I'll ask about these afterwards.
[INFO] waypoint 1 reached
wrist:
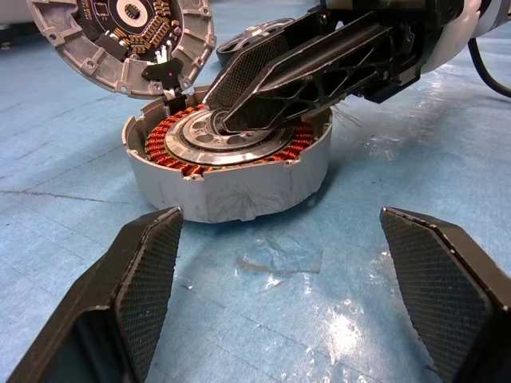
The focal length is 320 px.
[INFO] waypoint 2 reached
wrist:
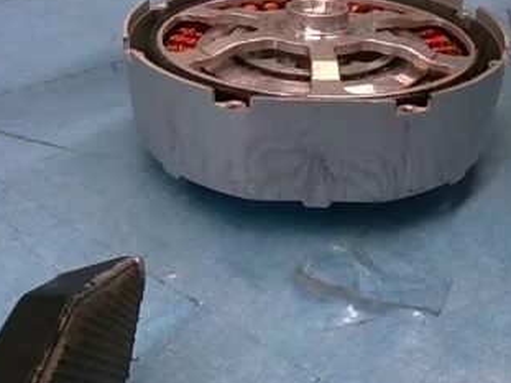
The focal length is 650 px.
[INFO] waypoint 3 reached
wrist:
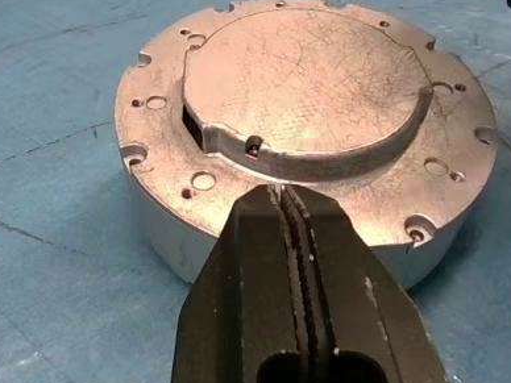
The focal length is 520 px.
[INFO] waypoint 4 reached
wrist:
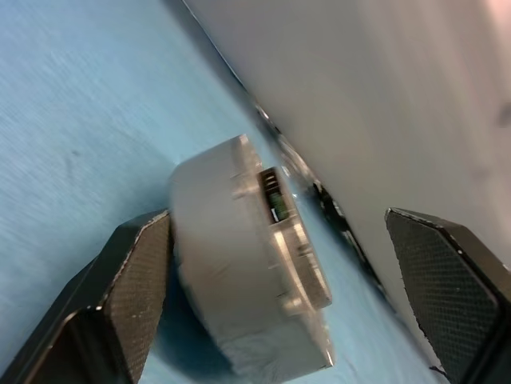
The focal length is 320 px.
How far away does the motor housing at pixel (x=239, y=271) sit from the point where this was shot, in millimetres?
89 mm

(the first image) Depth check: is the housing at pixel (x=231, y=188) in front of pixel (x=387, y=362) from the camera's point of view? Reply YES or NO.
NO

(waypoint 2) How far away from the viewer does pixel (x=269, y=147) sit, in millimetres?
131 mm

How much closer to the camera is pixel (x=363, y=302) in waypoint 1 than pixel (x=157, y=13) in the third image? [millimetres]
167 mm

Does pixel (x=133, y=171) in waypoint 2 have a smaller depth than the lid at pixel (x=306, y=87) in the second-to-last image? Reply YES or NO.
NO

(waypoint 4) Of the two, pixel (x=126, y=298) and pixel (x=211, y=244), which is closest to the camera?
pixel (x=126, y=298)

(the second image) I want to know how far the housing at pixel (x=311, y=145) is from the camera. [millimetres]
131 mm

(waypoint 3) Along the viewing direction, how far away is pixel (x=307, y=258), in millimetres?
75 mm

